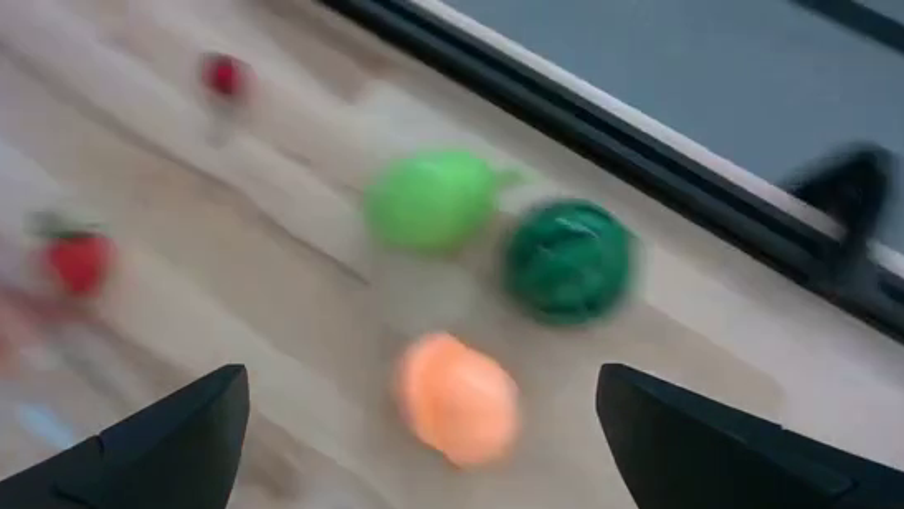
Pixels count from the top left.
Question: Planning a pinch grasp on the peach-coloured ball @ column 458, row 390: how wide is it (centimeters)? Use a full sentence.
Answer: From the image, the width of the peach-coloured ball @ column 458, row 390 is estimated at 6.1cm.

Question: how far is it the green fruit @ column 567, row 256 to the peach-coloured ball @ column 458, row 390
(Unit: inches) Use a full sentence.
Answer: The direct distance between the green fruit @ column 567, row 256 and the peach-coloured ball @ column 458, row 390 works out to 3.0in.

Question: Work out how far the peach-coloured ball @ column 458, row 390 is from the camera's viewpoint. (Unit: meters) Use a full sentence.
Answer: The peach-coloured ball @ column 458, row 390 appears at a camera distance of 0.240m.

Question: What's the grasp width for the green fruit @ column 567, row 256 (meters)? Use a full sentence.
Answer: The green fruit @ column 567, row 256 is roughly 0.054m across.

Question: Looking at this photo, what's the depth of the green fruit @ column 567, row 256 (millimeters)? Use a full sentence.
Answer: From where the picture was taken, the green fruit @ column 567, row 256 is about 232mm away.

